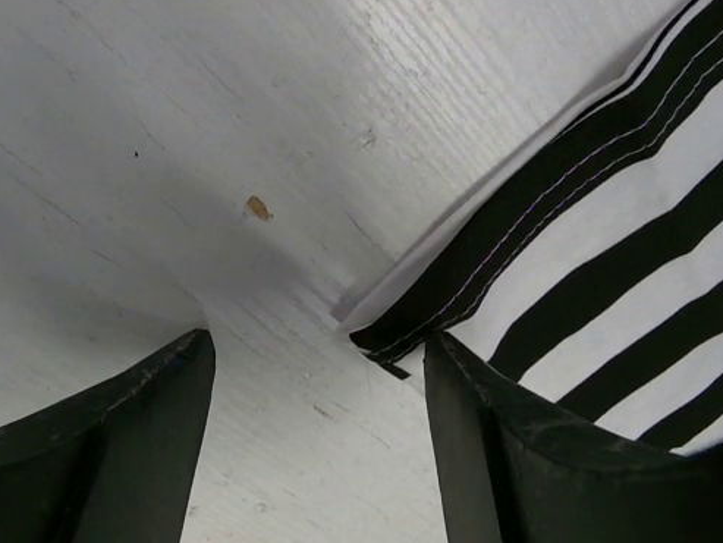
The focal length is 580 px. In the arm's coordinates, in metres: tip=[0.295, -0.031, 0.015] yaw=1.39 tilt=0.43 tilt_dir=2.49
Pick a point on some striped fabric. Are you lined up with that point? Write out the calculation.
Striped fabric: at (629, 272)
Going straight down, the gripper lands at: (312, 332)
Offset right in the picture ≈ 0.090 m
Offset up in the picture ≈ 0.009 m
Picture right, in the arm's axes = (cos(yaw), sin(yaw)) = (cos(1.39), sin(1.39)) = (0.180, 0.984)
Picture up, in the arm's axes = (-sin(yaw), cos(yaw)) = (-0.984, 0.180)
Move = offset right * picture right + offset up * picture up = 0.090 * (0.180, 0.984) + 0.009 * (-0.984, 0.180) = (0.007, 0.090) m
Target = tip + move = (0.295, -0.031) + (0.007, 0.090) = (0.302, 0.059) m
Distance to move = sqrt(0.007^2 + 0.090^2) = 0.090 m
Lined up (within 0.02 m)? 0.090 >= 0.02, so no
